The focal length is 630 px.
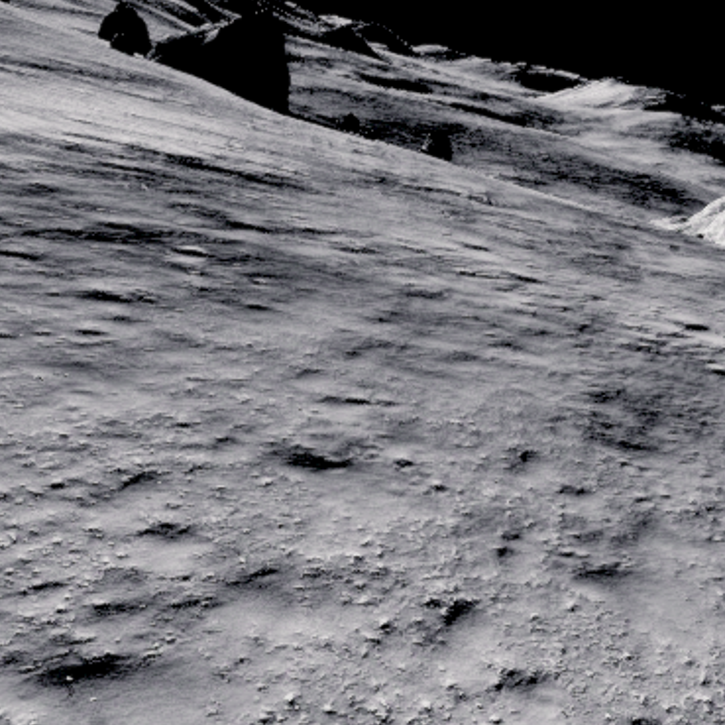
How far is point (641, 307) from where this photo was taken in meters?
20.0

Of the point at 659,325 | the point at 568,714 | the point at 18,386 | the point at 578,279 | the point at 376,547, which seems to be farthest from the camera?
the point at 578,279

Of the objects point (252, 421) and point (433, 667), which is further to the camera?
point (252, 421)

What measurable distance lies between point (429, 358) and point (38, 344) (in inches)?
266

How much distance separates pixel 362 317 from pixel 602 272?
41.9 ft

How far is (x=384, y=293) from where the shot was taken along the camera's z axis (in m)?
16.1

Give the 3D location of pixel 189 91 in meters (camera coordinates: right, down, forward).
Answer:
(-9.80, -15.55, 42.04)

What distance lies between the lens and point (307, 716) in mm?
5110

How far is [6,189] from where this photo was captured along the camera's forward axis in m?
17.4

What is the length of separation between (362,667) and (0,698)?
2.91 m

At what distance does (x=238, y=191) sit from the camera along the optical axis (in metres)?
22.5

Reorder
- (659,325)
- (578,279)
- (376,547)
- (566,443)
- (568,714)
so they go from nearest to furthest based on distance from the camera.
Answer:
(568,714) → (376,547) → (566,443) → (659,325) → (578,279)

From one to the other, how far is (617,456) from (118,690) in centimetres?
857

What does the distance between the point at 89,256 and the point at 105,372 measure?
5.14m

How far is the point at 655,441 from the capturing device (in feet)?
37.5

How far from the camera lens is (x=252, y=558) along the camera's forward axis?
6.85 metres

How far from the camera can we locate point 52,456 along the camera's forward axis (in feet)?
26.3

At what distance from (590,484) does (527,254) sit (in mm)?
15112

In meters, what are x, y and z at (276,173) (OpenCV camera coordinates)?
(-3.10, -7.00, 26.35)

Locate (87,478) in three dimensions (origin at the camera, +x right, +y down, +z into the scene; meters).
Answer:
(-3.17, 1.41, 7.72)

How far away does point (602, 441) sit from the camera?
1102 cm

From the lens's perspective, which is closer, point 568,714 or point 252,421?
point 568,714

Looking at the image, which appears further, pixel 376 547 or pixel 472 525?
pixel 472 525
